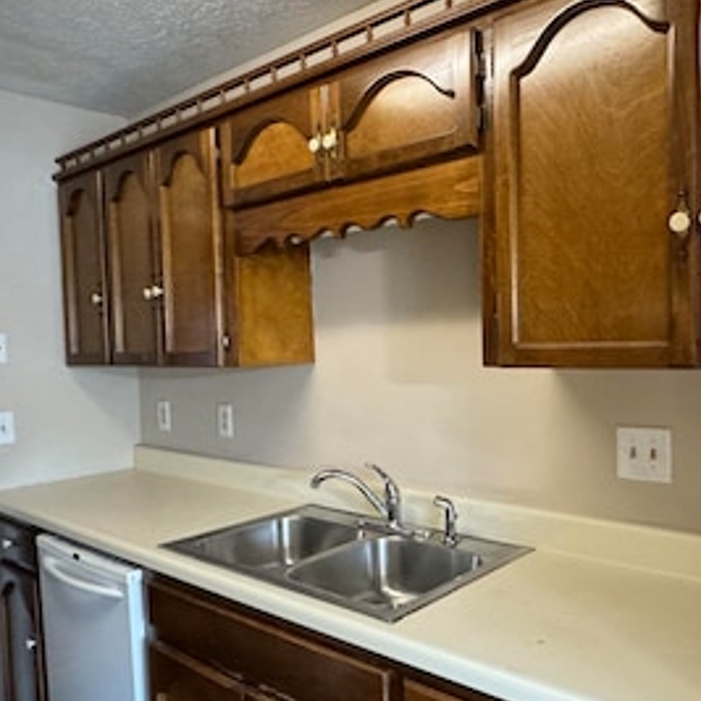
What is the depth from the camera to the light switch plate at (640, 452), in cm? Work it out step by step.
Edges: (644, 427), (645, 483)
Real size parallel to the image plane ≈ 12.1 cm
Size in the image = sqrt((645 - 644)^2 + (483 - 427)^2) = 56 px
Focal length ≈ 690 px
Depth = focal length * real size / size in the image = 690 * 12.1 / 56 = 149.1 cm
